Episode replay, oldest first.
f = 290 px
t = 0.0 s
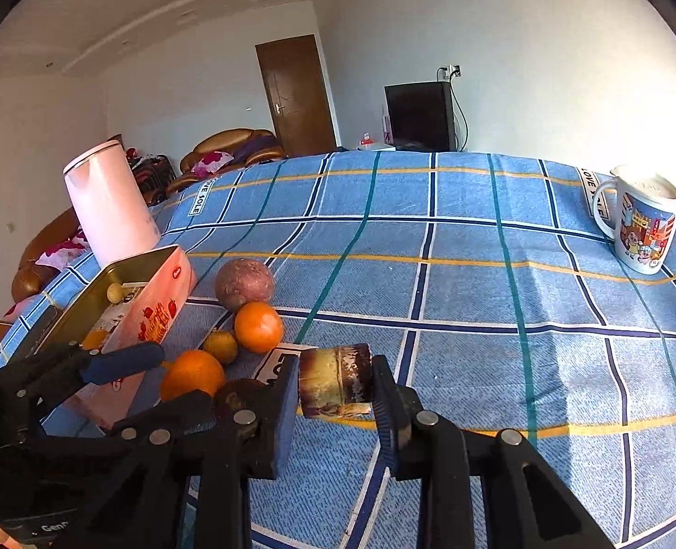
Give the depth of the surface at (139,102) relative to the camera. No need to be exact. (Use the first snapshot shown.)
approximately 112 inches
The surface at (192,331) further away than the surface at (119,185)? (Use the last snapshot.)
no
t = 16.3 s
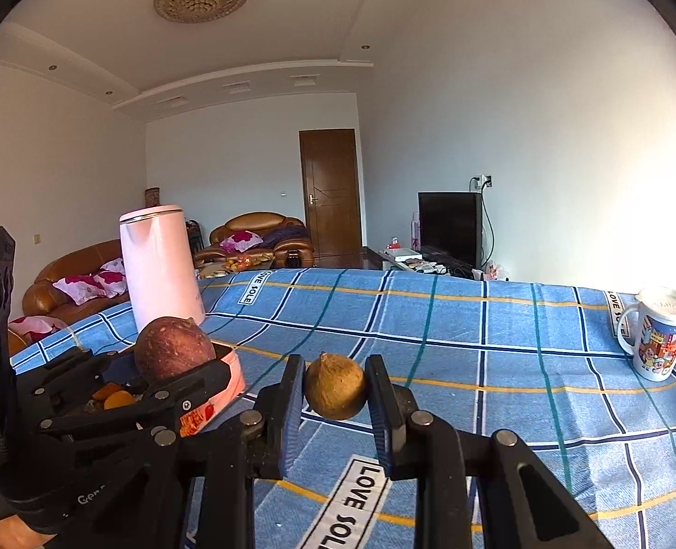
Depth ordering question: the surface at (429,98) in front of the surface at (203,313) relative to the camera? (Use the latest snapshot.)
no
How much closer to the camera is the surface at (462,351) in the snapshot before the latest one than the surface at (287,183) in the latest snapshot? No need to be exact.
158 inches
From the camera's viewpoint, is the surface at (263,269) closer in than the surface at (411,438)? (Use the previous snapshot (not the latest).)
no
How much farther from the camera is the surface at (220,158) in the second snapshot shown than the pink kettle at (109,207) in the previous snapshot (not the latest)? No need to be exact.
138 inches
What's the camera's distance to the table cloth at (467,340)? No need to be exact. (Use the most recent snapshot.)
approximately 13 inches
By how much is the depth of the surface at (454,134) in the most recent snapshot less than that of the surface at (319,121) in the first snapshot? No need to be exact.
88 inches
